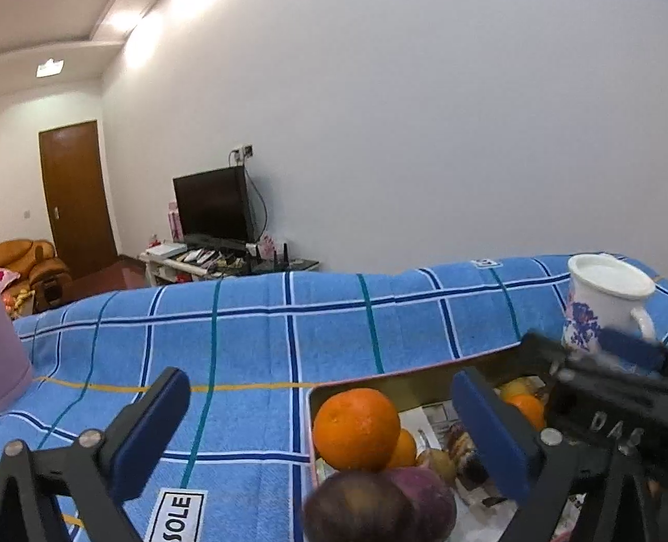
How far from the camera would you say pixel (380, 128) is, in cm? 123.4cm from the camera.
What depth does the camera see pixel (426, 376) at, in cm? The camera is 21.0cm from pixel (426, 376).
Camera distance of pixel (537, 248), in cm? It's 100.7cm away.
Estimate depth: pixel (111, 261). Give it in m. Roughly 3.619m from the viewpoint.
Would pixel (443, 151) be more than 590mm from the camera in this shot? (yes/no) Yes
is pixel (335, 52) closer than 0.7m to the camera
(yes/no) No
